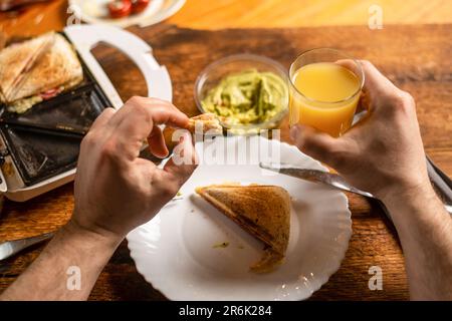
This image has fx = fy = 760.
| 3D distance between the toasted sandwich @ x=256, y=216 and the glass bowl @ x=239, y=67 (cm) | 26.3 |
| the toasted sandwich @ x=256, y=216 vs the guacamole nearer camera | toasted sandwich |
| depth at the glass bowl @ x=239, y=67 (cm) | 100.9 |
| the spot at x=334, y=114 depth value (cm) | 79.5 |
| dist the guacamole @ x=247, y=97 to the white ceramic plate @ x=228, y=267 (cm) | 26.3 |
